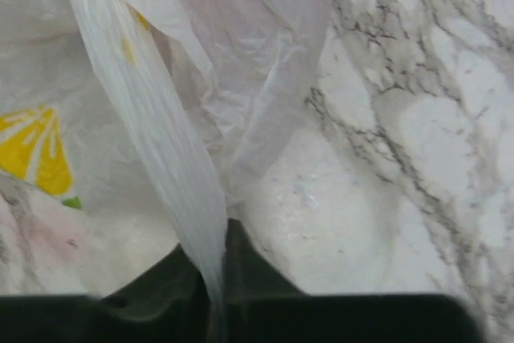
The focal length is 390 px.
**Question:** In the wrist camera image, which vertical direction is the plastic bag at (x=7, y=85) from the printed lemon slice at (x=18, y=144)? Choose down or up.
[A] down [B] up
**Answer:** B

**Question:** In this frame, does nudging the gripper right put more distance between it and the printed lemon slice at (x=18, y=144)?
[A] Yes [B] No
**Answer:** A

**Question:** Looking across the image horizontally, which side of the plastic bag at (x=7, y=85) are the gripper fingers on?
[A] right [B] left
**Answer:** A

**Question:** Does 6.6 cm of forward motion overshoot the printed lemon slice at (x=18, y=144), in terms of where the gripper's fingertips end up?
[A] Yes [B] No
**Answer:** A

**Question:** With a forward move of 8 cm, do the fingertips end up beyond where they'd be level with the plastic bag at (x=7, y=85)?
[A] Yes [B] No
**Answer:** A

